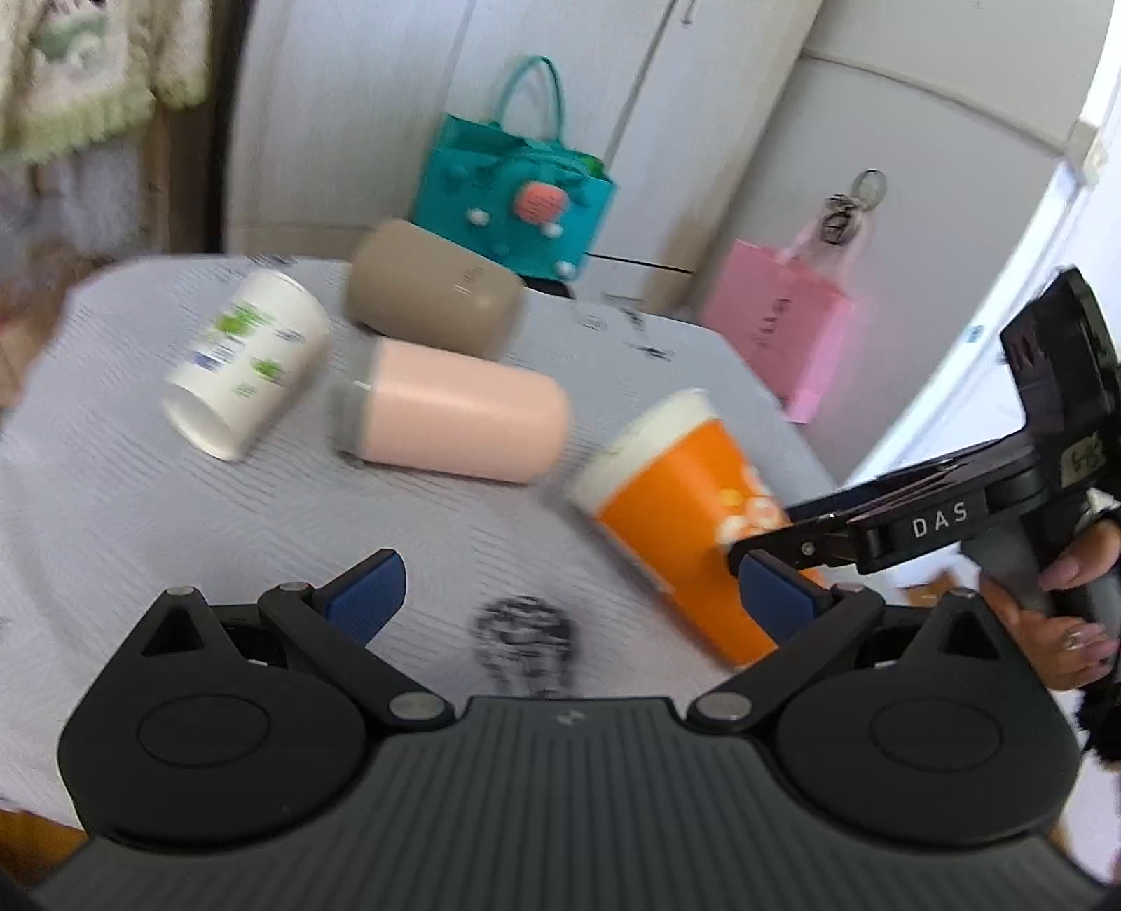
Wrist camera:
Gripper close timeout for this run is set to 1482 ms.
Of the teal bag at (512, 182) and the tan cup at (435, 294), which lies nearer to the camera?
the tan cup
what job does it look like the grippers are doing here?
handling cups on a table
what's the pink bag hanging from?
a hook on the pale wall or panel
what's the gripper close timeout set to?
1482 ms
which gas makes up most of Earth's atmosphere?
nitrogen
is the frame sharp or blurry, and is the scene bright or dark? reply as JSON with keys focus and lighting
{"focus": "blurry", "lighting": "bright"}
